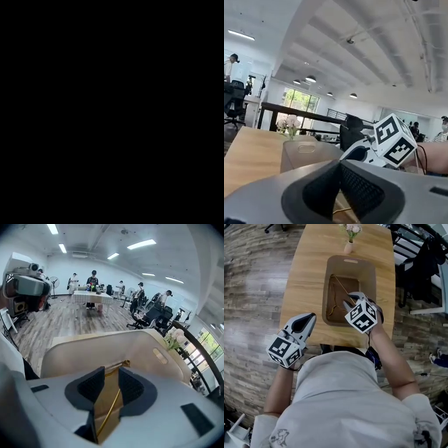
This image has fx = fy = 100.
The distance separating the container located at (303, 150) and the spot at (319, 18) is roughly 3.77 metres.
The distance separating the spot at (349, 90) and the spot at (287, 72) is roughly 4.15 metres.
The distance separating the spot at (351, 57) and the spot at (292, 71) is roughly 3.83 metres.
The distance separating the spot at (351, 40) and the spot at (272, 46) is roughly 4.12 metres.
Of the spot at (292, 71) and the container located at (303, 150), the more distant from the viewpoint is the spot at (292, 71).
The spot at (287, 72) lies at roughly 5.86 metres from the camera.
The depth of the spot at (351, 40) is 2.18 metres.
